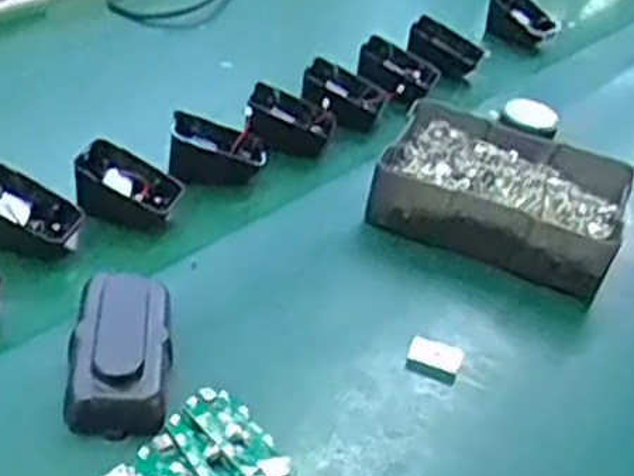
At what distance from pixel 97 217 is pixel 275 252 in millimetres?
117

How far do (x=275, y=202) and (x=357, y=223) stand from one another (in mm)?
62

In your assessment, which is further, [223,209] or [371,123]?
[371,123]

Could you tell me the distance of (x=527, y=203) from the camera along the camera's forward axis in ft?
2.21

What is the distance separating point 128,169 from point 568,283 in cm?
29.6

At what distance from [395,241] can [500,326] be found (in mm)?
95

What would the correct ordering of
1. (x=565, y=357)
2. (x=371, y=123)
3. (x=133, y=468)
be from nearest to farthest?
(x=133, y=468)
(x=565, y=357)
(x=371, y=123)

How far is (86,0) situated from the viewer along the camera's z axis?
963 millimetres

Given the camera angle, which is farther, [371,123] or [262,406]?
[371,123]

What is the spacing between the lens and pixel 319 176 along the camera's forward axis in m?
0.72

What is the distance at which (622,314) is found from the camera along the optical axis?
650 millimetres

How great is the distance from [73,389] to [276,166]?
293 mm

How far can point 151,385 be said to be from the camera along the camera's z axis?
472mm

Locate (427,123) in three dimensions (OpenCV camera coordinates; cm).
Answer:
(8.1, -8.5, 72.3)

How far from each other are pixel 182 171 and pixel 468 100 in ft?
1.20

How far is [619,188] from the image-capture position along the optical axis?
0.71 m

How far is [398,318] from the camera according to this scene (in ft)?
1.91

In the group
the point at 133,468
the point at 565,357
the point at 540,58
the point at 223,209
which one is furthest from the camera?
the point at 540,58

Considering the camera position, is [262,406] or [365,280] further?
[365,280]

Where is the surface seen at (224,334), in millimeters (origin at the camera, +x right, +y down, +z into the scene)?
(-52, 54, 534)

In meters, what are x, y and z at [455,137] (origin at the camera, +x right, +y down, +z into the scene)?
(0.101, -0.074, 0.721)

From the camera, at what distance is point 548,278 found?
25.01 inches

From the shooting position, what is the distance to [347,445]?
0.49m
